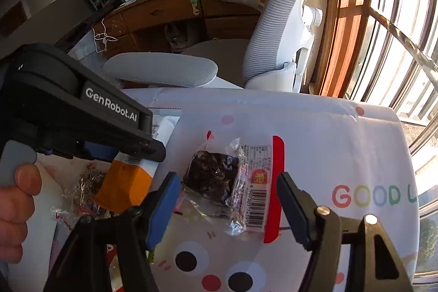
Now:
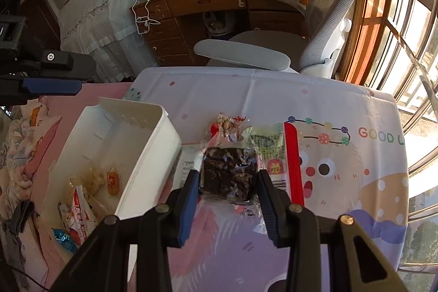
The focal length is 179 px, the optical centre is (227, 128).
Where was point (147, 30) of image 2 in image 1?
[105, 48]
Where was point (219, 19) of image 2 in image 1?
[182, 33]
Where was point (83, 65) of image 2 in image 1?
moved
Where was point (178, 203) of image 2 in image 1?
on the gripper
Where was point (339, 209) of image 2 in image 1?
out of view
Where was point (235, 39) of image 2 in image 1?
[187, 52]
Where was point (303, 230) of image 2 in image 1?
on the gripper
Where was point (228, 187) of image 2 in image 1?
on the gripper
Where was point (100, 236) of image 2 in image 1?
on the gripper
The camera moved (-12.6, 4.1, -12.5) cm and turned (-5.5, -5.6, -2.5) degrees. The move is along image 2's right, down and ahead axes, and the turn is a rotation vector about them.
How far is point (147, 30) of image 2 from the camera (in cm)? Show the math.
Match in image 1: (105, 48)
Lens distortion: too large to triangulate
Depth by eye ~ 104.5 cm
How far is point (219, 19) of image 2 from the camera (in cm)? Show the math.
Match in image 1: (182, 33)
Lens distortion: too large to triangulate
Depth by eye ~ 126.7 cm
